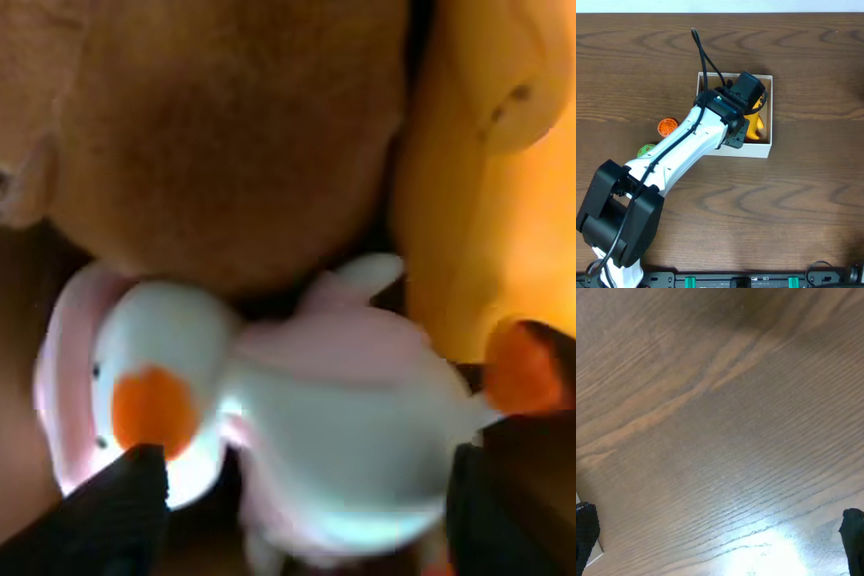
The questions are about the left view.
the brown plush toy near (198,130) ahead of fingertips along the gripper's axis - 0.7 inches
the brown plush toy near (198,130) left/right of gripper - left
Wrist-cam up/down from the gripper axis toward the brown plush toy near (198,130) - up
